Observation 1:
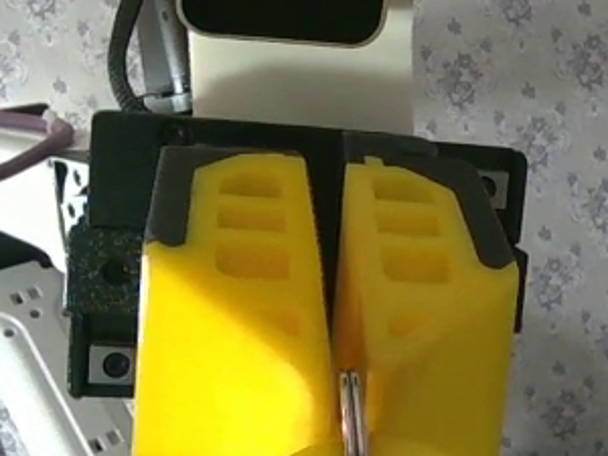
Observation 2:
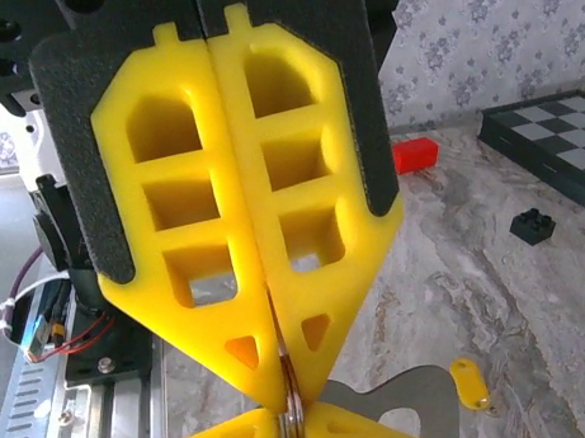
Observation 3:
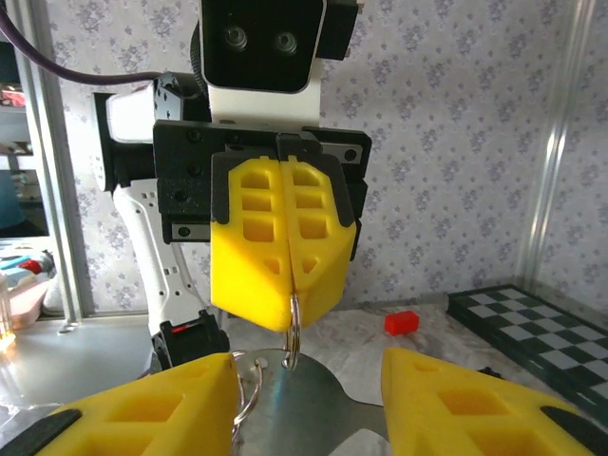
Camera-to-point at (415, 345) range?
roughly 67.5 centimetres
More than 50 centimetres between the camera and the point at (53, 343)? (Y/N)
Y
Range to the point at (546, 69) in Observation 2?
roughly 81.2 centimetres
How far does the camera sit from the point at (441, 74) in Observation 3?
roughly 74.9 centimetres
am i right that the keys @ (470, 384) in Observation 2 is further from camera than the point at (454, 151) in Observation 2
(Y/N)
N
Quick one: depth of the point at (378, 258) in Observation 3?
roughly 84.1 centimetres
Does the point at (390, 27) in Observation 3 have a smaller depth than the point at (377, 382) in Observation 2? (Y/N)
N
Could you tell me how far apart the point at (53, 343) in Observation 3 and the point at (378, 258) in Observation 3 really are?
roughly 65.6 centimetres
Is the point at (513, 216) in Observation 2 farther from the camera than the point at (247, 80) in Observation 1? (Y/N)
Y
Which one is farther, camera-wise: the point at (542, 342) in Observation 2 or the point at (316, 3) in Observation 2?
the point at (542, 342) in Observation 2
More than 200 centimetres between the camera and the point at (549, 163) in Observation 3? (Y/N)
N
